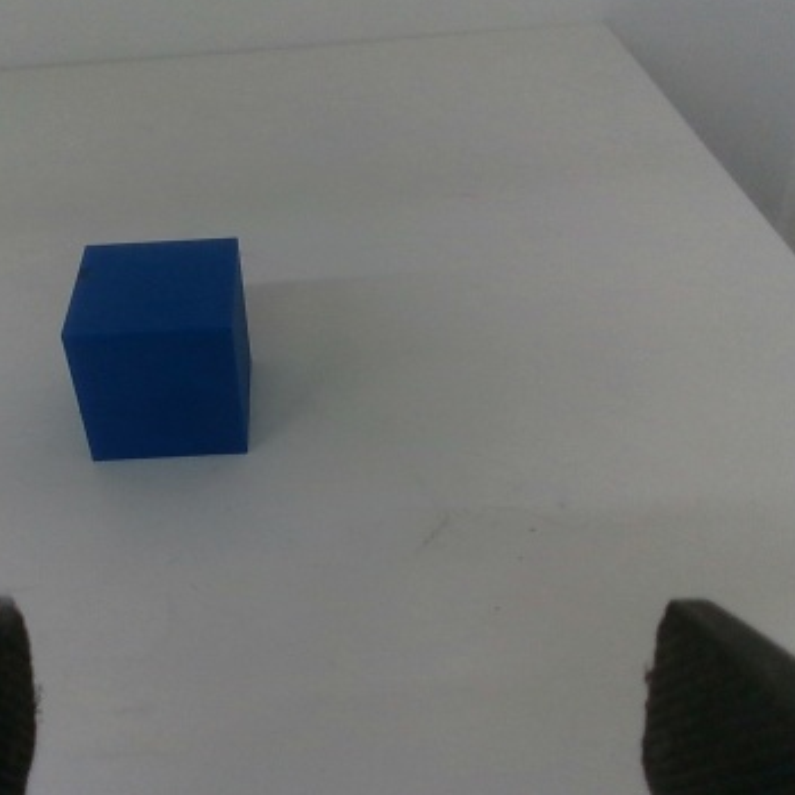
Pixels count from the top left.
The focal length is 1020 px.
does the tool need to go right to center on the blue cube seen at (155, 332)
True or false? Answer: False.
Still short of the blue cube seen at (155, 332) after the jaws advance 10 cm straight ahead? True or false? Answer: True.
